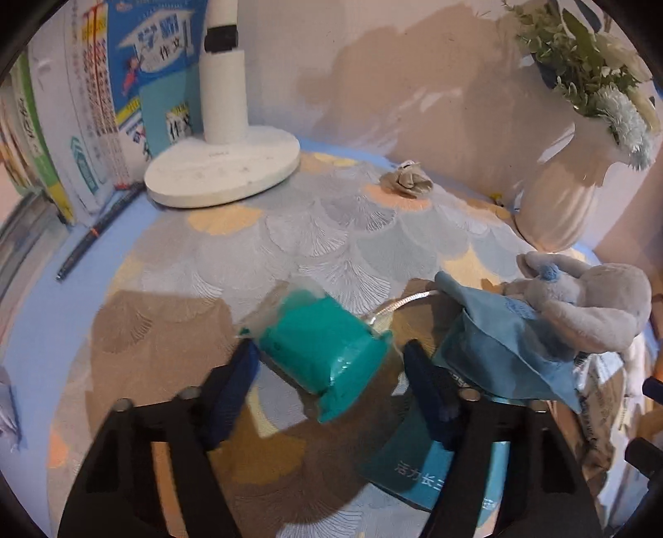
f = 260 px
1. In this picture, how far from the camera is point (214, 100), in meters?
around 0.19 m
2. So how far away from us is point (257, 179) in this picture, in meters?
around 0.18 m
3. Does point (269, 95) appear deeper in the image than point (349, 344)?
yes
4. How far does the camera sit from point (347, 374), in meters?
around 0.10 m
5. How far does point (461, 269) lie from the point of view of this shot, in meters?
around 0.17 m
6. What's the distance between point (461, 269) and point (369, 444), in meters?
around 0.13 m
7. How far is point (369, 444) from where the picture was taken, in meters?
around 0.10 m
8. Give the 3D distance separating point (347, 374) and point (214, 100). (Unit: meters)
around 0.26 m
